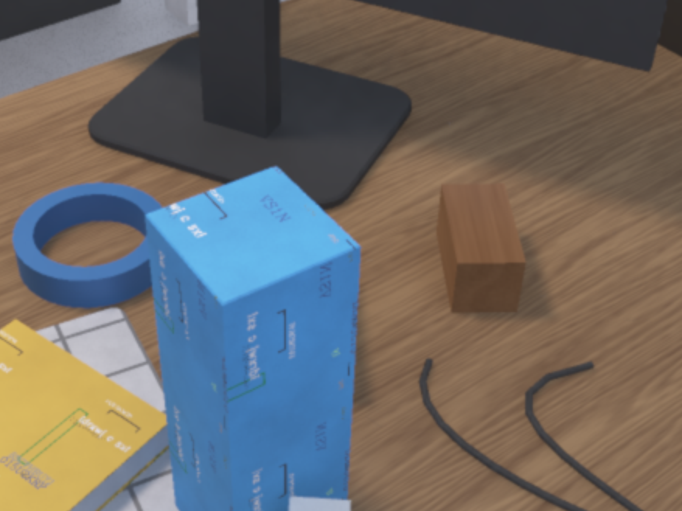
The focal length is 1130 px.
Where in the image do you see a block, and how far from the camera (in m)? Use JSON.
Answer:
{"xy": [479, 249], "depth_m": 0.718}

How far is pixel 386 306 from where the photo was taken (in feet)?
2.421

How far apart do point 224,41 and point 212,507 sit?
386mm

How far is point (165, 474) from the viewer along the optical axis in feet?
2.064

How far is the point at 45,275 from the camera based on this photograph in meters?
0.716

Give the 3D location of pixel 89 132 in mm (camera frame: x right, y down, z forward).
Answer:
(-195, -95, 869)

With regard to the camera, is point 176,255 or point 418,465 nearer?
point 176,255

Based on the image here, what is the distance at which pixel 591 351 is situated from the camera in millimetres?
712

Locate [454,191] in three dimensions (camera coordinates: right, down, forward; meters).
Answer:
(0.077, -0.043, 0.762)

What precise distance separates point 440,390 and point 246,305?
26.3 cm

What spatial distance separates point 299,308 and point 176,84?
48.8cm

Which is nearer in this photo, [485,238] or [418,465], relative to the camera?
[418,465]

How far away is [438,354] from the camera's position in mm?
706

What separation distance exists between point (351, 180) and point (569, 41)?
0.188m

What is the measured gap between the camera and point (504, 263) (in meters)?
0.709

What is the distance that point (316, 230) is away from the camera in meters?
0.475

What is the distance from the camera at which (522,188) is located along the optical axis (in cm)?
83.8

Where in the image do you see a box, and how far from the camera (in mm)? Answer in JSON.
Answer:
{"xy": [254, 362], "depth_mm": 471}
